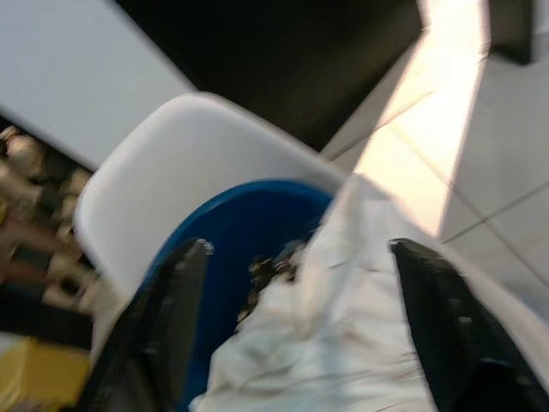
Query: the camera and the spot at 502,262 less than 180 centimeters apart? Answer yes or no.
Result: Yes.
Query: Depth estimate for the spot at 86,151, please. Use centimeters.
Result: 86.0 centimeters.
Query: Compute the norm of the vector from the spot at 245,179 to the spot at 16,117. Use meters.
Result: 0.660 meters.
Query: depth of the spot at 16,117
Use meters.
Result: 0.790 meters.
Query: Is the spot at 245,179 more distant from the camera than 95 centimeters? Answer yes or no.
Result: No.
